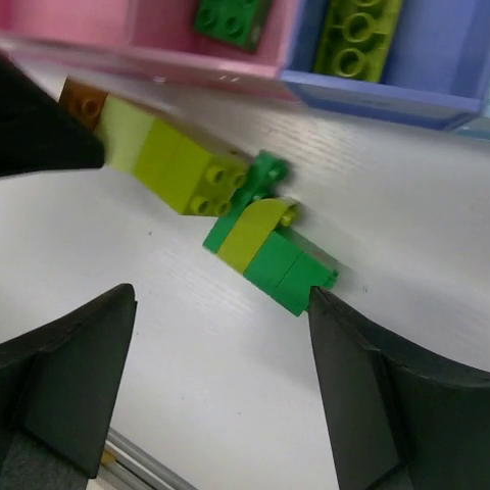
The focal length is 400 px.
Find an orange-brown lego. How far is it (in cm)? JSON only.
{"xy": [80, 99], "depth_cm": 17.8}
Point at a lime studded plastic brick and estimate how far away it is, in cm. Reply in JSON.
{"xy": [359, 28], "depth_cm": 19.2}
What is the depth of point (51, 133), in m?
0.17
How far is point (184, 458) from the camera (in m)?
0.29
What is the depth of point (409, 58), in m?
0.20
